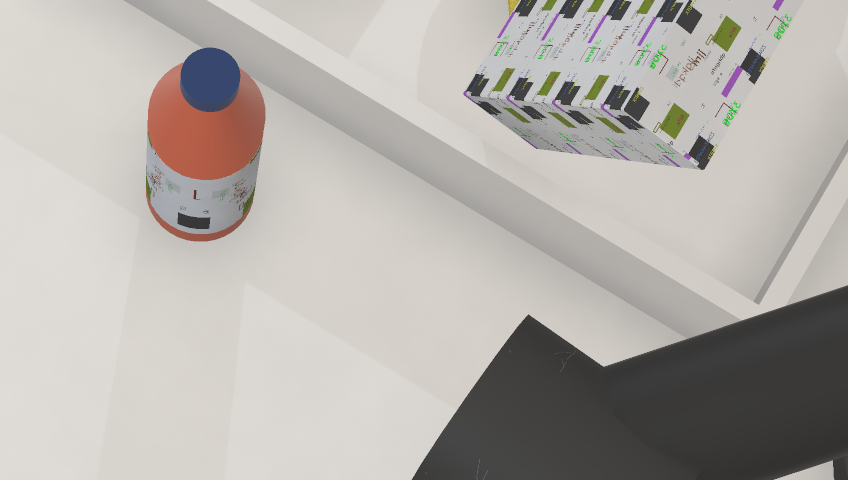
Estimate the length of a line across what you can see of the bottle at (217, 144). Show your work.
True span ≈ 6.0 cm
Edge pixels: (147, 141), (260, 147)
Span in pixels = √((260 - 147)² + (147 - 141)²) = 113 px
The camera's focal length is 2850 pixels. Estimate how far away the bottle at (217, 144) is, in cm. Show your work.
Depth = focal length × true span / span in pixels = 2850 × 6.0 / 113 = 151.3 cm
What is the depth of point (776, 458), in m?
1.253
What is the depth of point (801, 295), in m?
1.631
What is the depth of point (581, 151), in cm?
154.2
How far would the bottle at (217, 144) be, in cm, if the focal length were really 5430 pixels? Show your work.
Depth = focal length × true span / span in pixels = 5430 × 6.0 / 113 = 288.3 cm
